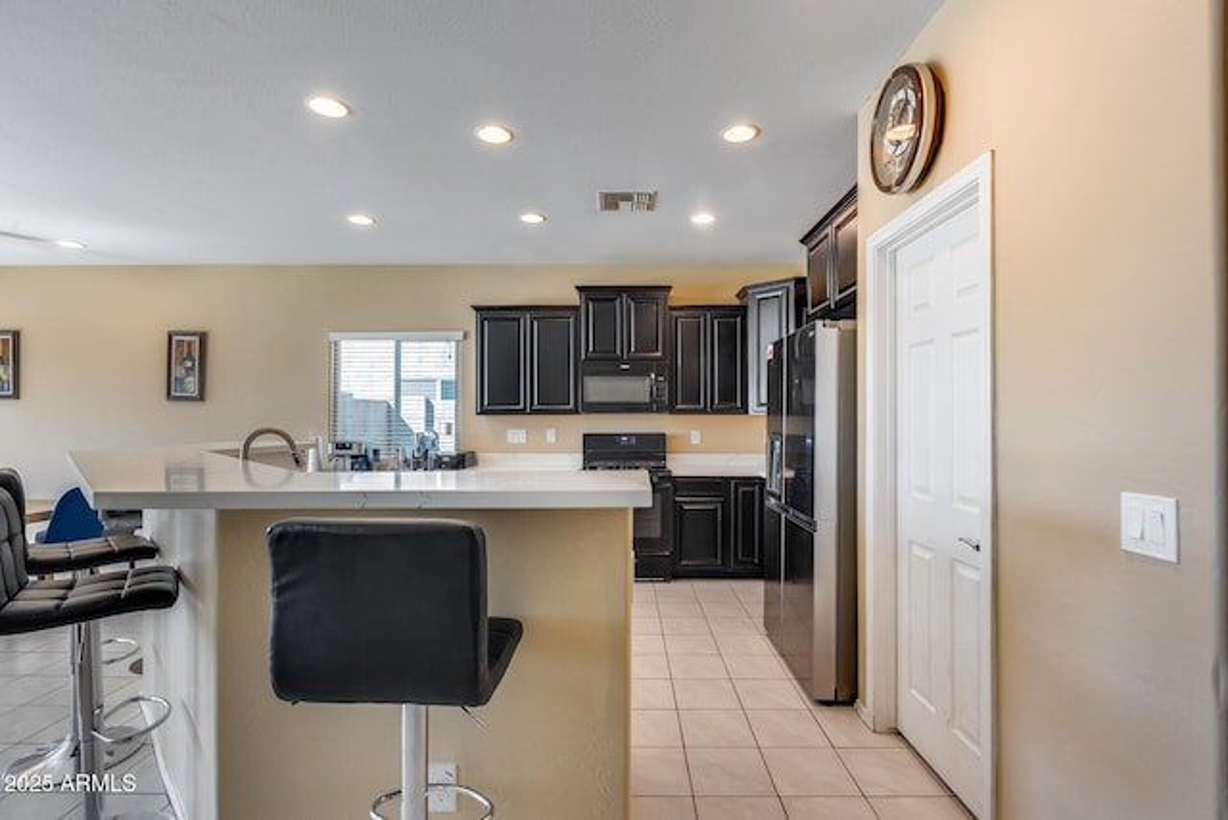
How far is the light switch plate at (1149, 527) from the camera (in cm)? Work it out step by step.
Opposite edges: (1148, 494), (1148, 557)
Physical size: about 12.5 cm
Size in the image = 557 - 494 = 63 px
Focal length: about 580 px
Depth = focal length * physical size / size in the image = 580 * 12.5 / 63 = 115.1 cm
